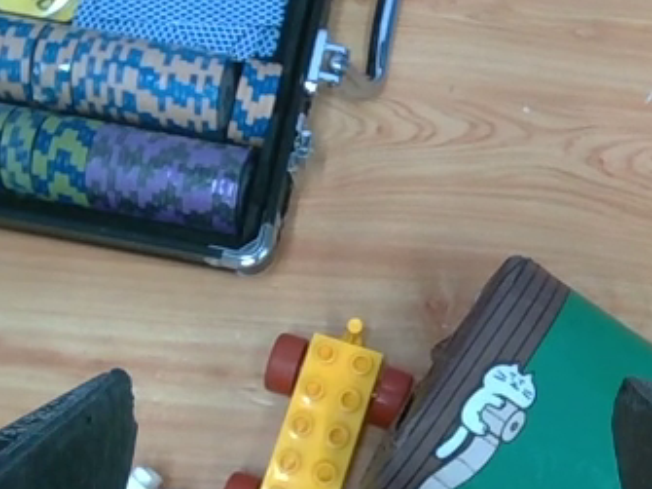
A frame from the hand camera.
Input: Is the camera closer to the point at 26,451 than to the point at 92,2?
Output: yes
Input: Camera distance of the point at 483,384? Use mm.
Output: around 281 mm
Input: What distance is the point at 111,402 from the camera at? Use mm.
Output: around 137 mm
